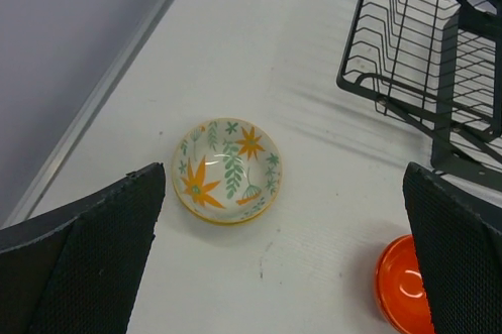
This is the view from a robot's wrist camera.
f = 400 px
### Is the floral bowl seen at x=226, y=163 left or right of the gripper, and by how much? Answer in a sentence.
Taken left-right from the claw, the floral bowl seen at x=226, y=163 is located 82 millimetres left.

### the orange bowl seen at x=401, y=300 less than 800 millimetres from the end effector fingertips
Answer yes or no.
yes

### fingertips to the floral bowl seen at x=226, y=163, forward component along the tool axis only? Answer in a sentence.
For the fingertips to be even with the floral bowl seen at x=226, y=163, the arm must advance 205 millimetres.

